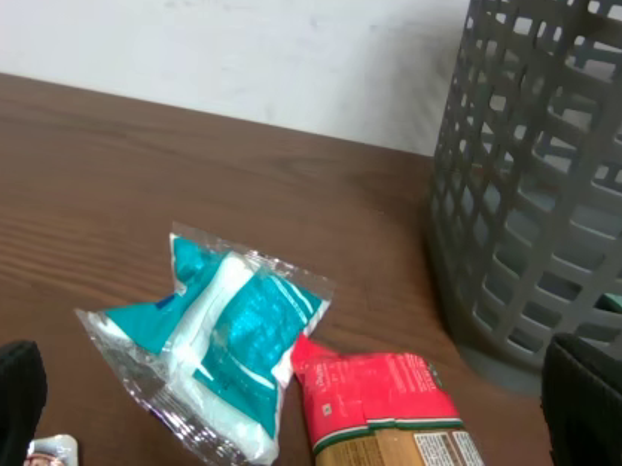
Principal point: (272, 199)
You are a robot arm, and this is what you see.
In the camera's frame, with x forward, y left, z up, what is the (x, y, z) position of the blue-and-white pack in millimetres? 228, 37, -70
